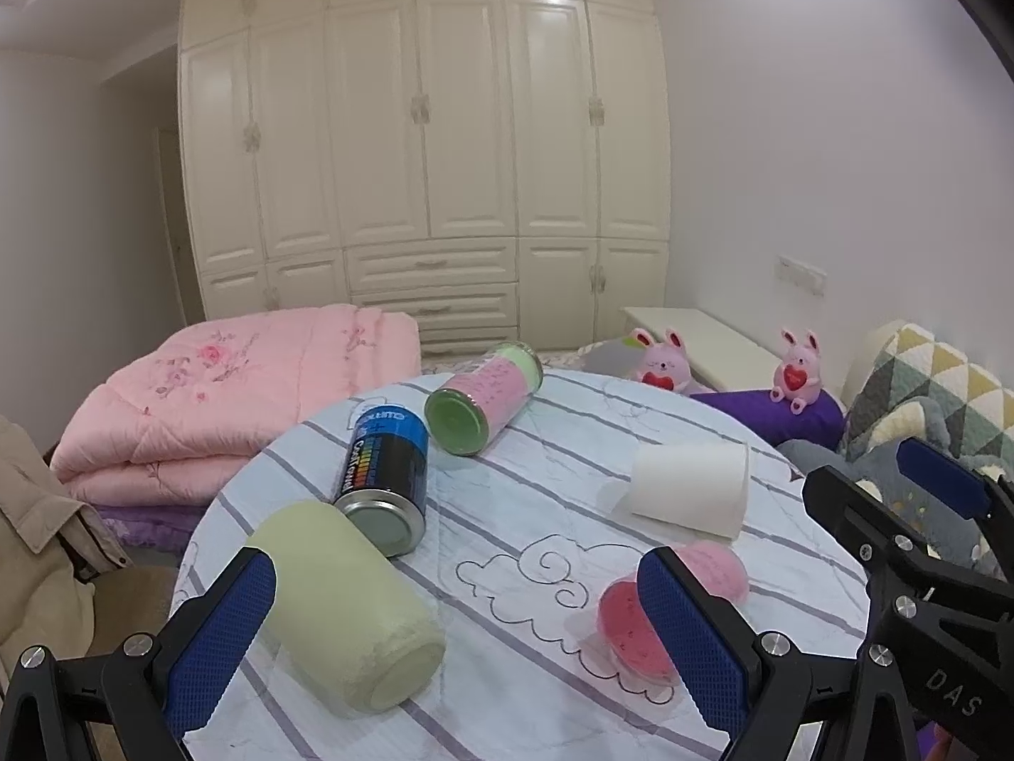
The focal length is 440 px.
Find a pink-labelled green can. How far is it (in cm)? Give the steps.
Position in the image: (472, 407)
Endpoints: (464, 370), (507, 424)
Span in pixels = √((507 − 464)² + (424 − 370)²) = 69 px
Actual span ≈ 6.1 cm
Distance = focal length × actual span / span in pixels = 440 × 6.1 / 69 = 38.9 cm
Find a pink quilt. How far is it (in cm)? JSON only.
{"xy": [172, 423], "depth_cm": 79.5}
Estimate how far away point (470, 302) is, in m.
2.02
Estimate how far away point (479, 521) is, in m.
0.32
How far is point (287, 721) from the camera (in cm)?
17.9
